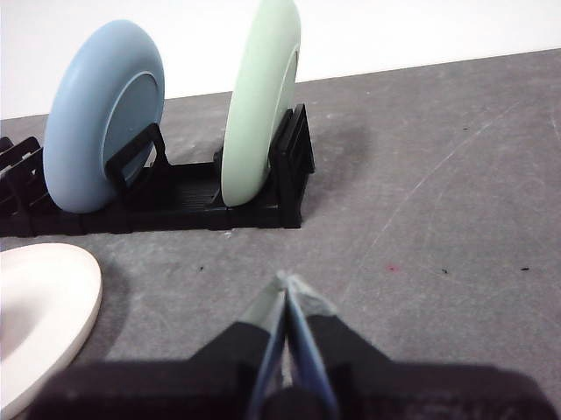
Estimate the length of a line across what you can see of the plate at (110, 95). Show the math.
Real span ≈ 17.8 cm
Edge pixels: (52, 197), (148, 36)
Span in pixels = √((148 − 52)² + (197 − 36)²) = 187 px
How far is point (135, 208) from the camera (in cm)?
41.1
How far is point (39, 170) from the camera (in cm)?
44.0
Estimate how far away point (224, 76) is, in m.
0.79
